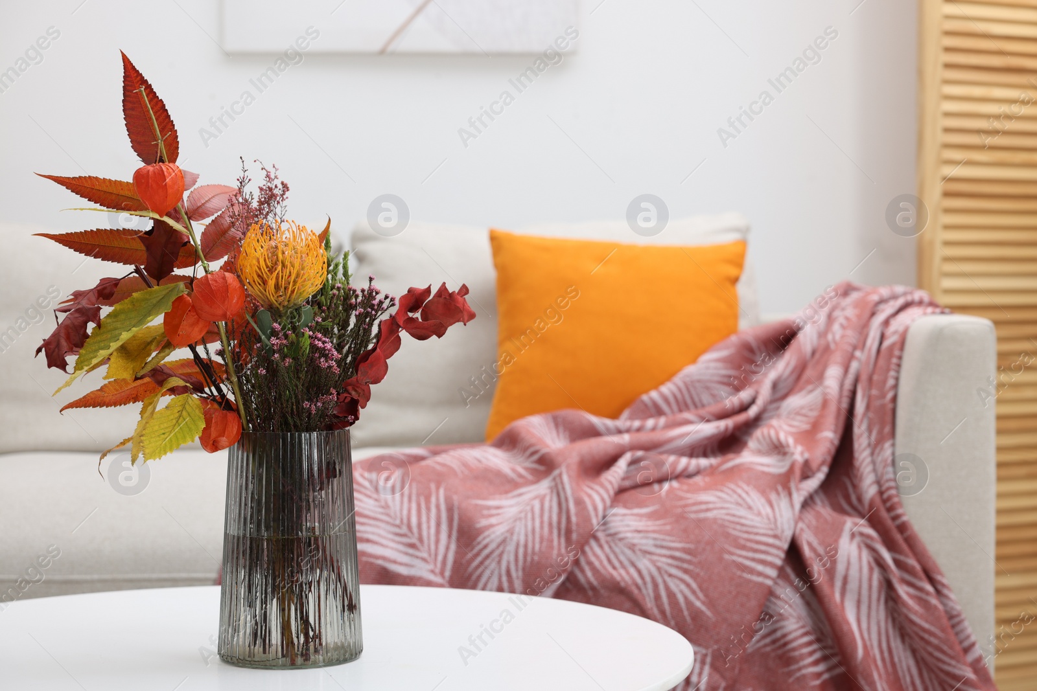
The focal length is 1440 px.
Q: how far away is the ribbed glass vase at (290,552) from the camera in this shot
A: The camera is 4.3 feet from the ribbed glass vase at (290,552).
Q: Estimate depth: the bouquet of dried flowers.
A: Roughly 4.2 feet.
Q: Give an estimate of the distance between the sofa armrest at (950,454) and the white throw pillow at (474,344).
A: Estimated: 2.9 feet.
Q: What depth does the camera see the sofa armrest at?
A: About 6.8 feet.
Q: Relative to the camera, is the orange throw pillow at (603,319) farther off than the spot at (634,83)?
A: No.
